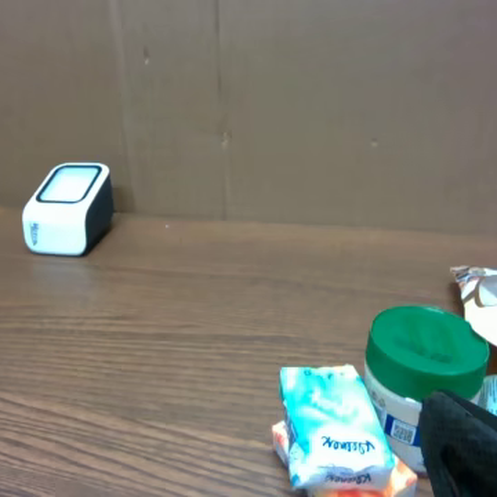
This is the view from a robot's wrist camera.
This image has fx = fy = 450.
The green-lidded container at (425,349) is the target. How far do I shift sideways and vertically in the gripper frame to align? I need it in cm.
right 12.8 centimetres, down 9.2 centimetres
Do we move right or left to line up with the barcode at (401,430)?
right
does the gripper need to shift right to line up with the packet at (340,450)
yes
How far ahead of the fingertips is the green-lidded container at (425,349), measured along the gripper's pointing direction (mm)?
141 millimetres
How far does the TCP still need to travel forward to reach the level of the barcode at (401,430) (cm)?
12.3 centimetres
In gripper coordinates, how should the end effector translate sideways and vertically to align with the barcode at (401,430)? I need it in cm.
right 11.4 centimetres, down 13.6 centimetres
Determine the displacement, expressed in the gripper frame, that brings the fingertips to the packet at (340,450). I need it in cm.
right 7.1 centimetres, down 12.7 centimetres, forward 10.1 centimetres
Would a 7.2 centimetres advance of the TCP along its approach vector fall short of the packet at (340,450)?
yes
